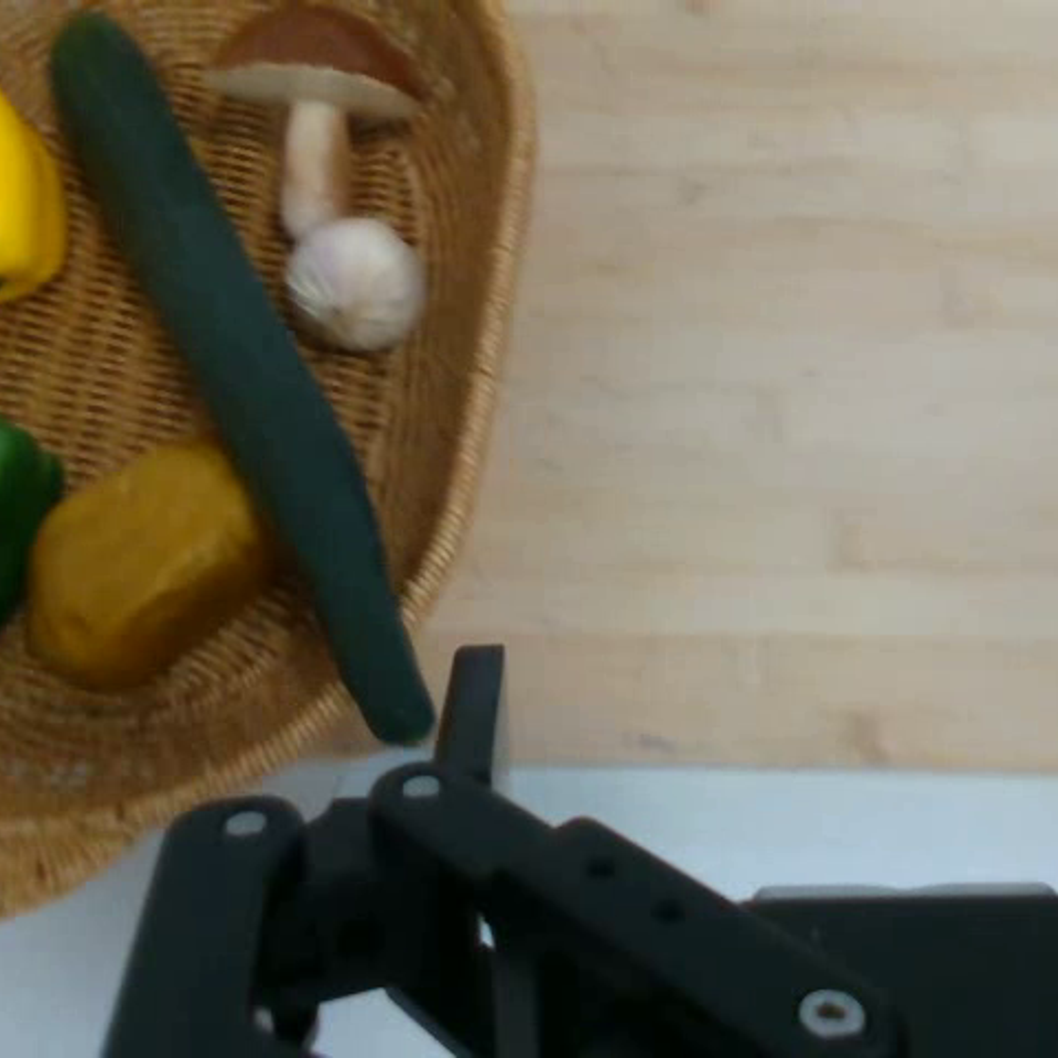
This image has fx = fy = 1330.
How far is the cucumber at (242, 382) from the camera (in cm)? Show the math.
Real size ≈ 3.6 cm
Opposite edges: (202, 403), (298, 353)
Apparent size = √((298 − 202)² + (403 − 353)²) = 108 px
Distance from the camera = focal length × real size / apparent size = 1330 × 3.6 / 108 = 44.3 cm
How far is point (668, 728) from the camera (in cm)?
46.9
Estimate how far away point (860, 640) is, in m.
0.479
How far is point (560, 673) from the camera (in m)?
0.474
